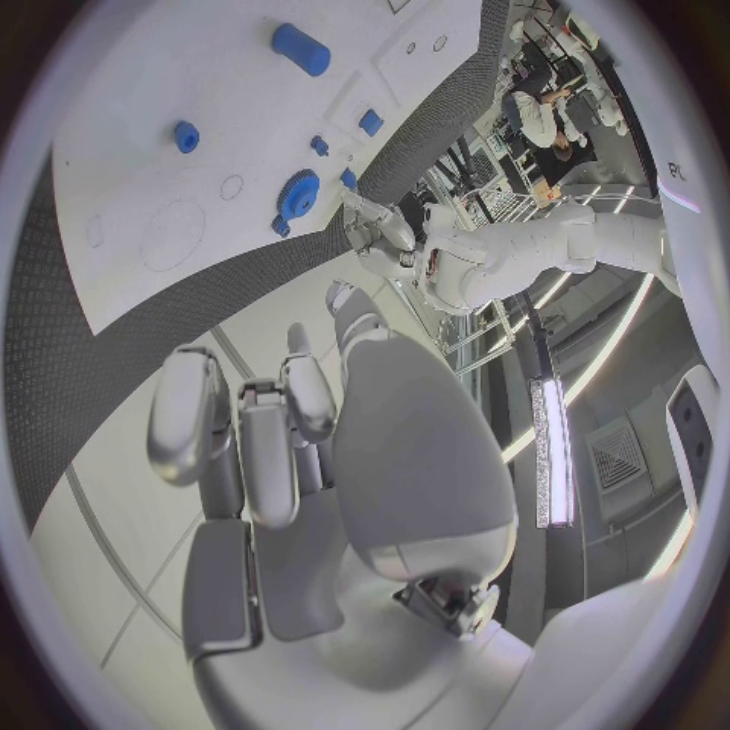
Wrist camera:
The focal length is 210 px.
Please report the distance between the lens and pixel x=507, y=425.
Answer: 208.7 cm
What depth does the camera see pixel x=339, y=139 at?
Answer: 19.5 cm
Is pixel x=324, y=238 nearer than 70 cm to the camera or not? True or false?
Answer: True
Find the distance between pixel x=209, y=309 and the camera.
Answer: 27.2 cm
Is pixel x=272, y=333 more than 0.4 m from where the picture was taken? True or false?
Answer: True
